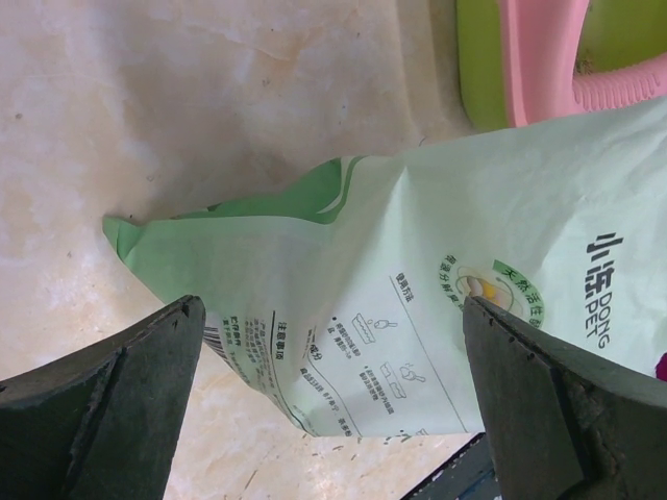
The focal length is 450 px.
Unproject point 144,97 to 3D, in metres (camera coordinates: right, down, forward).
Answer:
(-0.112, -0.090, 0.265)

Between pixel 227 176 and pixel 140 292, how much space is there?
0.308ft

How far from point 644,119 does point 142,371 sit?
165 millimetres

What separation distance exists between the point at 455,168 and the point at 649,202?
0.066 metres

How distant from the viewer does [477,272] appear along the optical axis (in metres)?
0.172

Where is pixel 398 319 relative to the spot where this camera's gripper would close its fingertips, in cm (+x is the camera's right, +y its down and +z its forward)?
(2.8, 1.0, 4.3)

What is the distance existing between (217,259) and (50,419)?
0.158 metres

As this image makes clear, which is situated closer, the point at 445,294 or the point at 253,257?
the point at 445,294

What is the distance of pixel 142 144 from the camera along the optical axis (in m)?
0.269

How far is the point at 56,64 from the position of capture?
23.7cm

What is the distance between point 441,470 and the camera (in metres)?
0.518

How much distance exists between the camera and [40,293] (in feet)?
0.831

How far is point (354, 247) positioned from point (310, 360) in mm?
57

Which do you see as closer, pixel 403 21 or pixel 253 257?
pixel 253 257

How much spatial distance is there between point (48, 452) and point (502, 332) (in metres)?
0.099

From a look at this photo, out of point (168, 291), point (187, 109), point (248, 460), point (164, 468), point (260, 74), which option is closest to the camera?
point (164, 468)

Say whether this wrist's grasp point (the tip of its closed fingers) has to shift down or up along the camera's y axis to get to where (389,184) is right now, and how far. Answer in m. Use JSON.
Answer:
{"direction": "up", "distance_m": 0.045}

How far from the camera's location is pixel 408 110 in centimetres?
38.1

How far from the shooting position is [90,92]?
24.8 cm

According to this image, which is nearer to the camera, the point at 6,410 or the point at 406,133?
the point at 6,410

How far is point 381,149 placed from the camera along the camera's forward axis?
37.3cm

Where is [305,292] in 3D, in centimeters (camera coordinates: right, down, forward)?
(-1.2, 1.9, 20.0)

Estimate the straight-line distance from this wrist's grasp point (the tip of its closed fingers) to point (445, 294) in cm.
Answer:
5.8

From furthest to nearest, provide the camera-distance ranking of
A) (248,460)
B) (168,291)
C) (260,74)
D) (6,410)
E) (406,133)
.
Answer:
(406,133) > (248,460) > (260,74) > (168,291) > (6,410)

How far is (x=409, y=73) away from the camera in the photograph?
37.4 cm

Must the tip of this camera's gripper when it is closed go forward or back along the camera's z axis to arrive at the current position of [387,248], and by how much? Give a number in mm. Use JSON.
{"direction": "forward", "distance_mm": 30}

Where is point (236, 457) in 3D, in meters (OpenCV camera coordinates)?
(-0.077, 0.164, 0.352)
